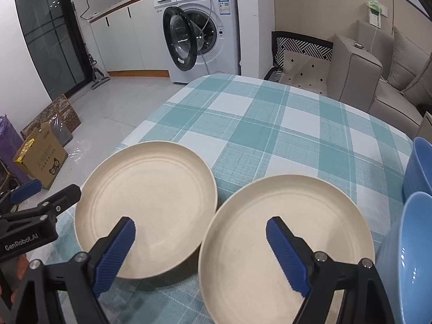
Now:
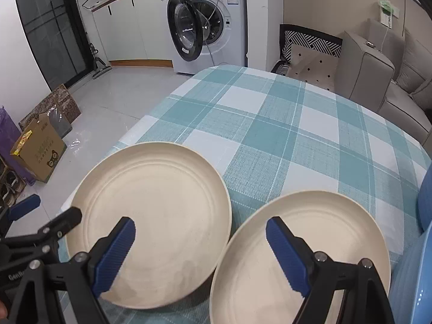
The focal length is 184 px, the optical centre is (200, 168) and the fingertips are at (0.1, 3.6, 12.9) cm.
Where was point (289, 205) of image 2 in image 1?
[269, 187]
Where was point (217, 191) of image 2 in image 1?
[206, 180]
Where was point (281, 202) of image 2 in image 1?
[261, 185]
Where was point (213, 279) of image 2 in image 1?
[200, 253]
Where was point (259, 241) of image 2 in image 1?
[242, 221]
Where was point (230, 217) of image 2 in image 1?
[216, 201]
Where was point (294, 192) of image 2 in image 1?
[272, 176]
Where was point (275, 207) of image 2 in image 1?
[255, 189]
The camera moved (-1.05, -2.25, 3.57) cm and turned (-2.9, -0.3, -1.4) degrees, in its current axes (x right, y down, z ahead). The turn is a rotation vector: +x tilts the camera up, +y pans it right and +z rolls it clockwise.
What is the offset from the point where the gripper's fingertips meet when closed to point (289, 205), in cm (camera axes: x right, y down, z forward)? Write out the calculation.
In image 1: (269, 187)
Lens distortion: large, but it has little effect on this depth
Corrected for the turn = (269, 187) rotated by (2.9, 0.3, 1.4) degrees = (269, 179)
Parallax in y = 179 - 205 = -26 px
Pixels from centre = 179 - 168 = 11 px
Depth = (focal length × move down - pixels from centre × move ahead) / parallax = (184 × (-2.25) - 11 × 3.57) / (-26) = (-414 - 39.27) / (-26) = -453.27 / (-26) = 17.4 cm
Right of the camera ≈ 9.4 cm
Down from the camera ≈ 3.9 cm
From the fingertips = (right, down, depth) - fingertips = (9.4, 3.9, 17.4) - (0.1, 3.6, 12.9) = (9.3, 0.3, 4.5) cm
If I closed now, would that point be between the fingertips? no
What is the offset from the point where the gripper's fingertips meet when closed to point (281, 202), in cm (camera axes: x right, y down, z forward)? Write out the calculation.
In image 1: (261, 185)
Lens distortion: too large to triangulate
Depth ≈ 16.1 cm
Right of the camera ≈ 7.8 cm
Down from the camera ≈ 3.3 cm
From the fingertips = (right, down, depth) - fingertips = (7.8, 3.3, 16.1) - (0.1, 3.6, 12.9) = (7.7, -0.3, 3.2) cm
If I closed now, would that point be between the fingertips? no
